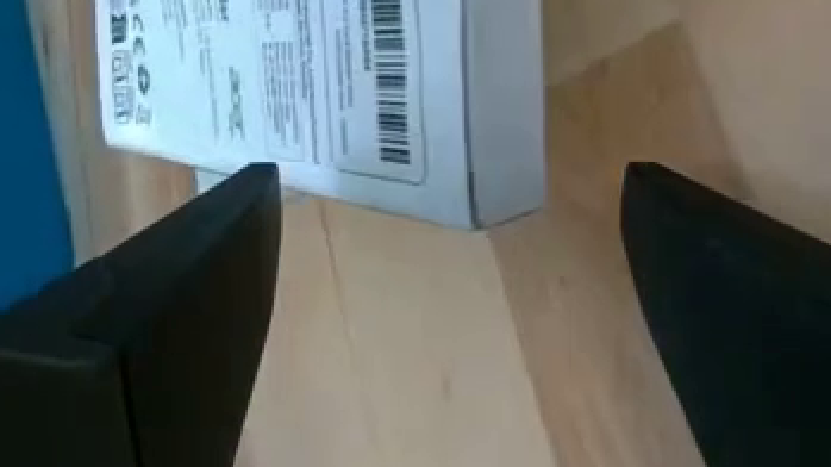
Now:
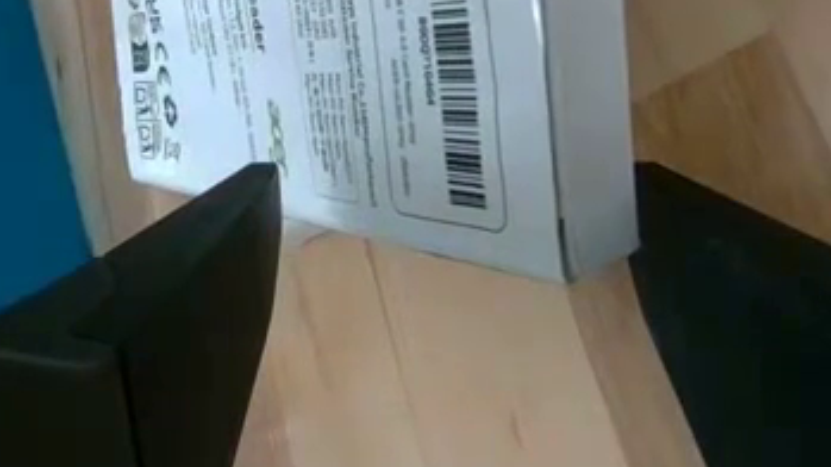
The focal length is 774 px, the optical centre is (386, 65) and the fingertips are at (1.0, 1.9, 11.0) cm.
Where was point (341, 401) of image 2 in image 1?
[294, 365]
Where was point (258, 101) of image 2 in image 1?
[221, 68]
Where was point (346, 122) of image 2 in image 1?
[296, 87]
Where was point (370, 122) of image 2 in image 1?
[316, 87]
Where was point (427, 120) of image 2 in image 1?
[363, 84]
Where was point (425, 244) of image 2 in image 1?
[358, 197]
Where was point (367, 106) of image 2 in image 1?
[314, 72]
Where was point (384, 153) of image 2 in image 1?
[327, 115]
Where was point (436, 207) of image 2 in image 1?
[369, 163]
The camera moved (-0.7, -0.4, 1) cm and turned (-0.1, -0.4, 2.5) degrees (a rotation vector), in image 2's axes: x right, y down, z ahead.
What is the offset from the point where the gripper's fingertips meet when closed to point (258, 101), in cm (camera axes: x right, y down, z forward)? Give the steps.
Same point in image 1: (221, 68)
Lens distortion: small
With the camera's turn undone = (221, 68) rotated by (0.1, 0.4, -2.5) degrees = (227, 74)
Shift in x = 227 − 258 = -31 px
Pixels from centre = 227 − 386 = -159 px
Depth = (focal length × move right − pixels from centre × move ahead) / shift = (774 × (-0.7) − (-159) × 1) / (-31) = (-541.8 − (-159)) / (-31) = -382.8 / (-31) = 12.3 cm
Right of the camera = (x − centre x) × depth / focal length = (258 − 386) × 12.3 / 774 = -2.0 cm
Down from the camera = (y − centre y) × depth / focal length = (101 − 65) × 12.3 / 774 = 0.6 cm
Offset = (right, down, depth) − fingertips = (-2.0, 0.6, 12.3) − (1.0, 1.9, 11.0) = (-3.0, -1.3, 1.3) cm
If I closed now, would that point be between the fingertips? no
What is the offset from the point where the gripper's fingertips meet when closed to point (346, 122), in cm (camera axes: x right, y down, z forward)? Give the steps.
Same point in image 1: (296, 87)
Lens distortion: small
With the camera's turn undone = (296, 87) rotated by (0.1, 0.4, -2.5) degrees = (302, 89)
Shift in x = 302 − 346 = -44 px
Pixels from centre = 302 − 386 = -84 px
Depth = (focal length × move right − pixels from centre × move ahead) / shift = (774 × (-0.7) − (-84) × 1) / (-44) = (-541.8 − (-84)) / (-44) = -457.8 / (-44) = 10.4 cm
Right of the camera = (x − centre x) × depth / focal length = (346 − 386) × 10.4 / 774 = -0.5 cm
Down from the camera = (y − centre y) × depth / focal length = (122 − 65) × 10.4 / 774 = 0.8 cm
Offset = (right, down, depth) − fingertips = (-0.5, 0.8, 10.4) − (1.0, 1.9, 11.0) = (-1.5, -1.1, -0.6) cm
If I closed now, would that point be between the fingertips? maybe
